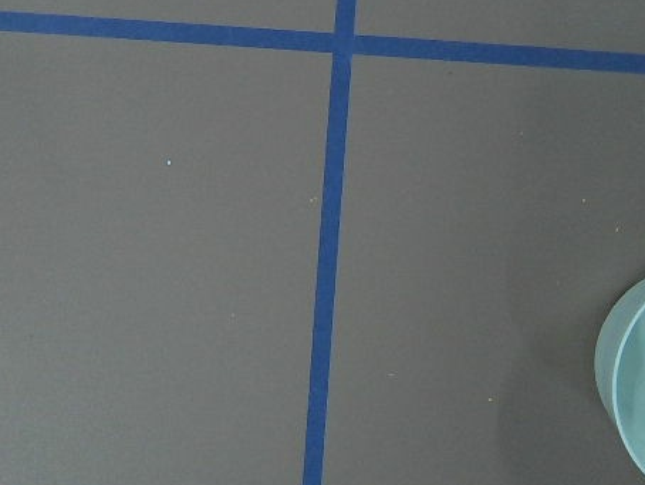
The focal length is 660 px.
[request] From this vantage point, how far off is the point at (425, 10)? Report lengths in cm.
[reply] 34.0 centimetres
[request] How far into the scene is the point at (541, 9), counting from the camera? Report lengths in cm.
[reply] 34.2 centimetres
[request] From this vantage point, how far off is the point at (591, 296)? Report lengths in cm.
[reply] 35.9 centimetres
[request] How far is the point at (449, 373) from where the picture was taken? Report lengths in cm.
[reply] 36.1 centimetres
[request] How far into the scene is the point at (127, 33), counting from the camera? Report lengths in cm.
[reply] 33.6 centimetres
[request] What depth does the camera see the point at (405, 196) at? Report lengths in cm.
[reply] 35.0 centimetres
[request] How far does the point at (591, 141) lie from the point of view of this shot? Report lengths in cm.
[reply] 35.0 centimetres
